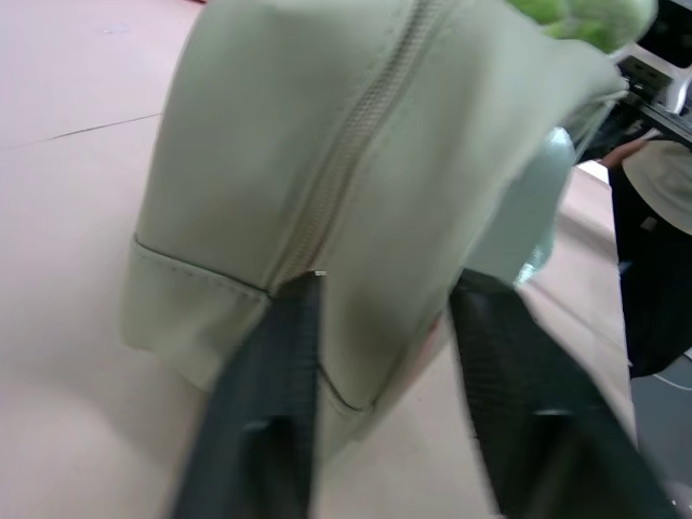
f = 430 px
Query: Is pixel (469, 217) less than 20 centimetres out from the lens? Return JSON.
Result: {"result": true}
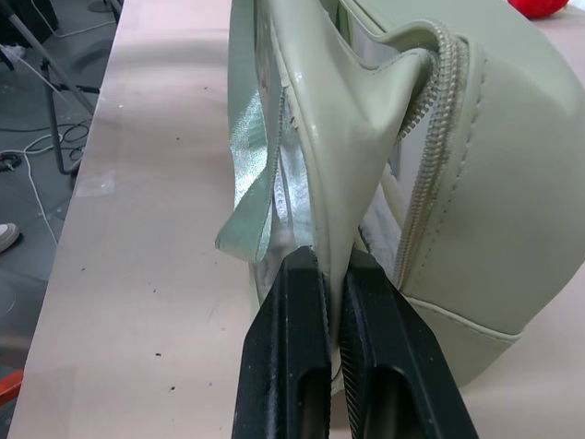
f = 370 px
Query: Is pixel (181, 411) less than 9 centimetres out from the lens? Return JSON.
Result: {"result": false}
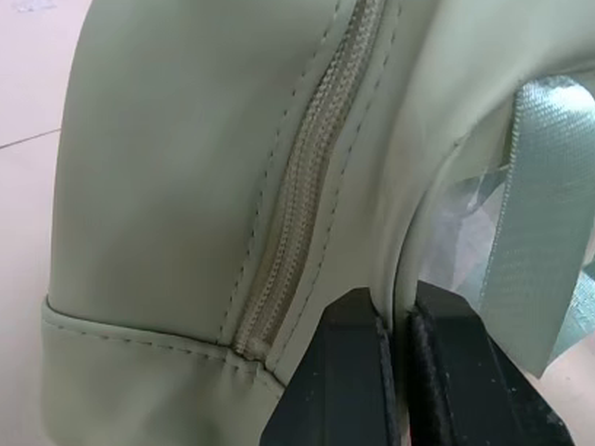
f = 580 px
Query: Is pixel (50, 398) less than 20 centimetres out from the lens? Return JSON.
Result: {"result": true}
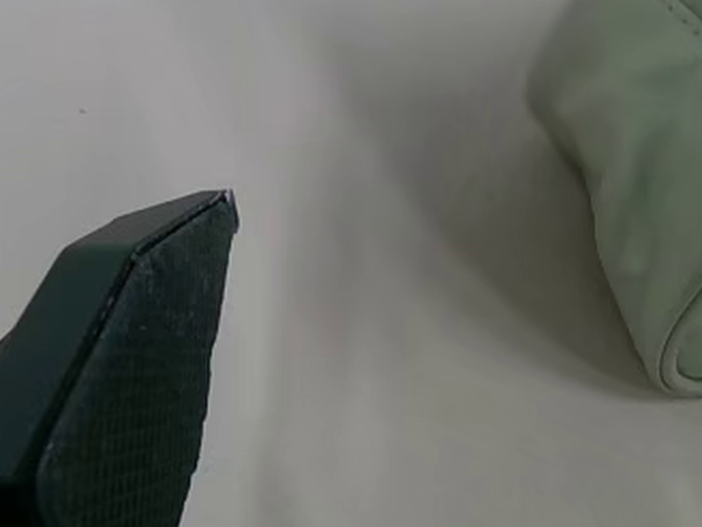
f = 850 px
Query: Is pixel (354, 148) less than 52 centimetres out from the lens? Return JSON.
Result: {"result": true}
